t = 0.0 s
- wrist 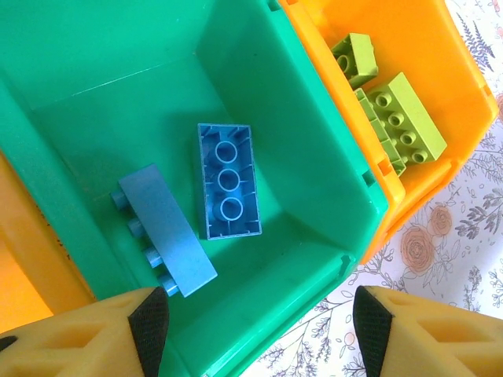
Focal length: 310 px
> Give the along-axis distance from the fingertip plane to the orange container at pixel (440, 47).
13.8 centimeters
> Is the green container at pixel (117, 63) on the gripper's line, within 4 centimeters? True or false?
false
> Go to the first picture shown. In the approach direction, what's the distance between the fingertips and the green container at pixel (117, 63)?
10.6 centimeters
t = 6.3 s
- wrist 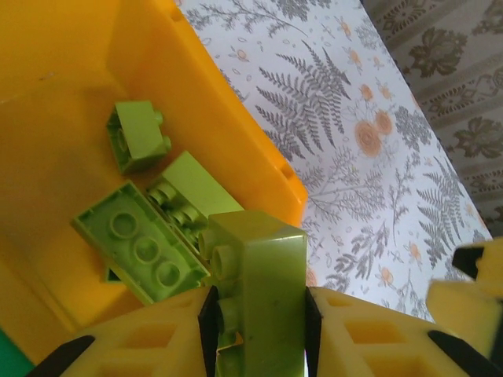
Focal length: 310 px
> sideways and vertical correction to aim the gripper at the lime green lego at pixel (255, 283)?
0.1 centimeters left, 1.5 centimeters up
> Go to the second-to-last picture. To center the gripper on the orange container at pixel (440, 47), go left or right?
right
